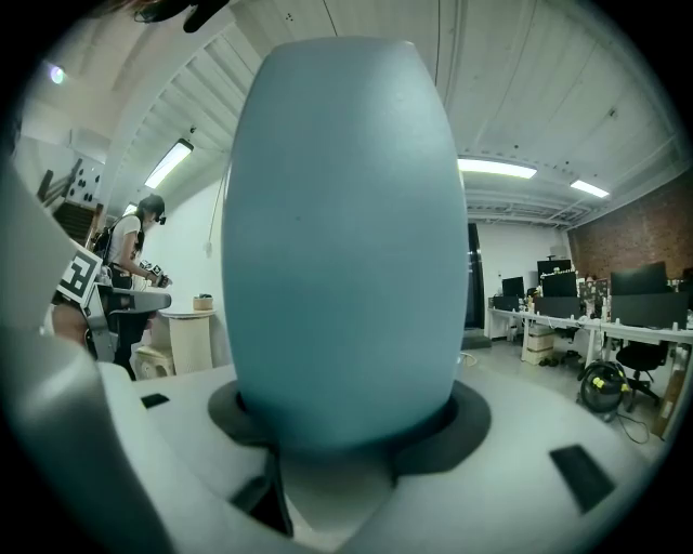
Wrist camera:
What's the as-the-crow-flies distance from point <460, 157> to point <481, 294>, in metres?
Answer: 2.846 metres
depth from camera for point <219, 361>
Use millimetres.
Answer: 1120 millimetres
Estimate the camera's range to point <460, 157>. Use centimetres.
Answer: 115.7 centimetres
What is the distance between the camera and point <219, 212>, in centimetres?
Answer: 127.9 centimetres
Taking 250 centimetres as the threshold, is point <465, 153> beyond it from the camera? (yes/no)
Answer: No
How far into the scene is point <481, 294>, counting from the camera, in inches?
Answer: 111.4 inches
